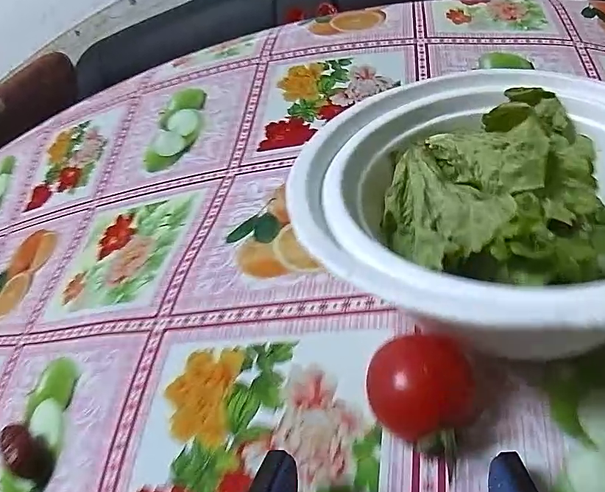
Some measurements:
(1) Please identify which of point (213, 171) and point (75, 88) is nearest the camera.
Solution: Point (213, 171)
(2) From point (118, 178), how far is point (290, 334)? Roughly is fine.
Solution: 23 centimeters
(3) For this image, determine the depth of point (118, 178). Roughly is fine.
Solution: 34 centimeters
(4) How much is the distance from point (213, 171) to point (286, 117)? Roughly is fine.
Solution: 6 centimeters
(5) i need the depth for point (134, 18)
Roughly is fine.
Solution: 152 centimeters
